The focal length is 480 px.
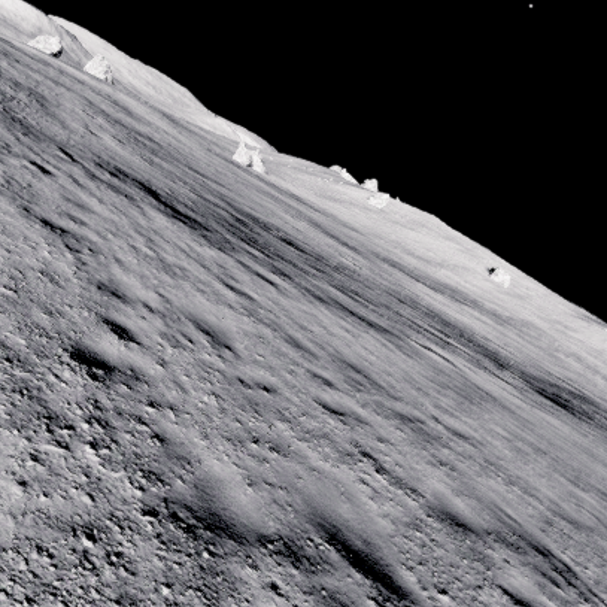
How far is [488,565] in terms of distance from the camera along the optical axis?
651cm

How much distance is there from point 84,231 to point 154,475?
6.03 meters

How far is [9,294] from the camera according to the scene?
540 cm

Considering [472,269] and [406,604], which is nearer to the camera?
[406,604]

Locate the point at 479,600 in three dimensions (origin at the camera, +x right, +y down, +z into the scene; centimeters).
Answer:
(182, 309, 573)

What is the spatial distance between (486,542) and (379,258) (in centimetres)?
4122

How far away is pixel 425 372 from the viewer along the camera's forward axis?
572 inches

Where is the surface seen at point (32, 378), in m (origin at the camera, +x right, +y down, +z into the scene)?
(-2.60, 0.70, 4.42)

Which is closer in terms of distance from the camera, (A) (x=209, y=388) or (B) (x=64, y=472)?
(B) (x=64, y=472)

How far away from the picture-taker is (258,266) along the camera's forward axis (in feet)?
49.2

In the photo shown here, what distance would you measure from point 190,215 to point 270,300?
20.2 feet

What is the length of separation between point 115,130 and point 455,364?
23749 mm

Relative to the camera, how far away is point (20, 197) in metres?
8.39

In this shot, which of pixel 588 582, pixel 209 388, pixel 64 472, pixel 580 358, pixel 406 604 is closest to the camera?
pixel 64 472

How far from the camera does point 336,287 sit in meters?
19.7

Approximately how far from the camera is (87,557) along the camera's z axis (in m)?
3.29

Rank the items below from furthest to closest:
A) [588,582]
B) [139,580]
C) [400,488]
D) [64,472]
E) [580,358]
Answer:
[580,358] > [588,582] > [400,488] > [64,472] > [139,580]

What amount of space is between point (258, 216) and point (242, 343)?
20.3 meters

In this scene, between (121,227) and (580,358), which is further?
(580,358)

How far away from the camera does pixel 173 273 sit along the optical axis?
9589 mm

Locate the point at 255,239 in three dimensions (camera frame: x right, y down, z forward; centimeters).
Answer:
(-204, -273, 1954)

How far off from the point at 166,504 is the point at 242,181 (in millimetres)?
44361

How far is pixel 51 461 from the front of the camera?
3758 mm
